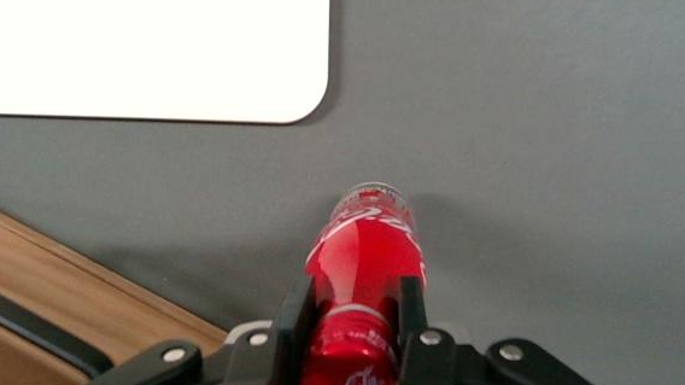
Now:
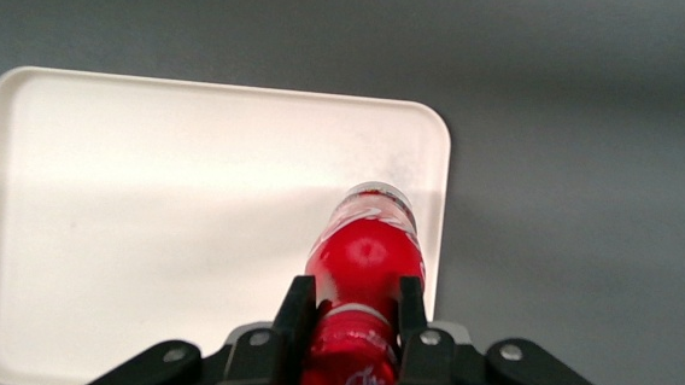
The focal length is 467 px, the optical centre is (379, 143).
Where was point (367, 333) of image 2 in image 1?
moved
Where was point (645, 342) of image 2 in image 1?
[577, 17]
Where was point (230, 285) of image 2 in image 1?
out of view
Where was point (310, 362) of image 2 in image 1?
on the gripper
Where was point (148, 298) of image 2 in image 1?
[38, 11]
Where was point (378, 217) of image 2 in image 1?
moved
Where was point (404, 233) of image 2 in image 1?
moved
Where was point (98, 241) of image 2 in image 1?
out of view
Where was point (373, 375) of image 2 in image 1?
moved
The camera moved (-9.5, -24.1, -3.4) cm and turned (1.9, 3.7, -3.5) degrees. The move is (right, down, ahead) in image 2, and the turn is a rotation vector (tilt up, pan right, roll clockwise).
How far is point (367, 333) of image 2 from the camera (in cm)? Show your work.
Same point in image 1: it moved, so can't triangulate
Estimated depth ≈ 12.2 cm
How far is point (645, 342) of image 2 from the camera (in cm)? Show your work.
Same point in image 1: (577, 17)
Lens distortion: small
With the camera's turn undone = (577, 17) rotated by (-1.9, -3.7, 3.5) degrees = (547, 47)
Shift in y = 47 − 342 = -295 px
Pixels from centre = 47 − 143 = -96 px
Depth = (focal length × move down − pixels from centre × move ahead) / shift = (467 × (-24.1) − (-96) × (-3.4)) / (-295) = (-11254.7 − 326.4) / (-295) = -11581.1 / (-295) = 39.3 cm
